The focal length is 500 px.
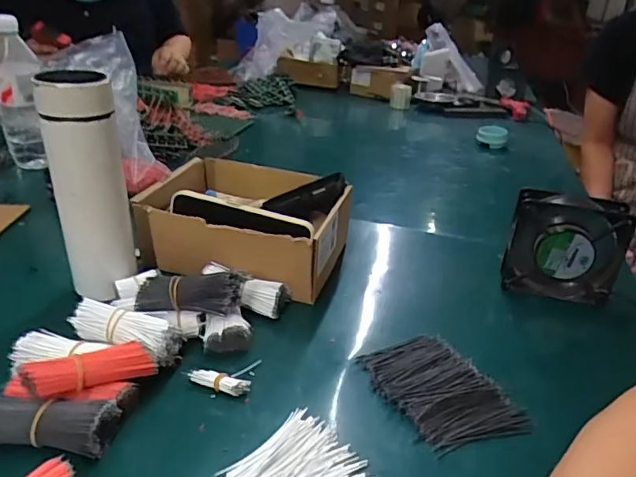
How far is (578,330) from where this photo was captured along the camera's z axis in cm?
57.0

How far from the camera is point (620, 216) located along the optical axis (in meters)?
0.530

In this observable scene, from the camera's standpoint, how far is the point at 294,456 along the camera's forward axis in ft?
1.221

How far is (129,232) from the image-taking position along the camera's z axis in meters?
0.526

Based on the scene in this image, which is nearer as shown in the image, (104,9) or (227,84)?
(104,9)

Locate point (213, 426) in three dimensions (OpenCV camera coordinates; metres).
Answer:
(-0.082, 0.149, 0.399)

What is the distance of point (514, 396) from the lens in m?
0.430

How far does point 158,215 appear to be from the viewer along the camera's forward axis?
21.05 inches

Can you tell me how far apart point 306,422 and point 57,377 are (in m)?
0.187

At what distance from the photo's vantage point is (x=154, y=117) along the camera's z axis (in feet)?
2.881

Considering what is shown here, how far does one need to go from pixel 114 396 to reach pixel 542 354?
0.459 metres

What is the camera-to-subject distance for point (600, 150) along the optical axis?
126.1 centimetres

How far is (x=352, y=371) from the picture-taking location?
453 mm

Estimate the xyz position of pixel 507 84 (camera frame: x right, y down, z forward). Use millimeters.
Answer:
(647, -524, 1654)

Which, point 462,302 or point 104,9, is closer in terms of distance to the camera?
point 462,302

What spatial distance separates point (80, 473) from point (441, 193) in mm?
670

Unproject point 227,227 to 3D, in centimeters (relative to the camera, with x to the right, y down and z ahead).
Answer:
(-9.2, -1.1, 51.8)

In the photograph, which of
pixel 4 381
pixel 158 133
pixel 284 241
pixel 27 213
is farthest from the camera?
pixel 158 133

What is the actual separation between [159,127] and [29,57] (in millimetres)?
198

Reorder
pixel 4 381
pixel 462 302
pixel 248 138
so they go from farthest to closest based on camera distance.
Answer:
pixel 248 138
pixel 462 302
pixel 4 381

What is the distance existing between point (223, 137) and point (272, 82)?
400 mm

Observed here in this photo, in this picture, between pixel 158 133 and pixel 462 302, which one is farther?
pixel 158 133

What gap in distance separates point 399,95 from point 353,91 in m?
0.156
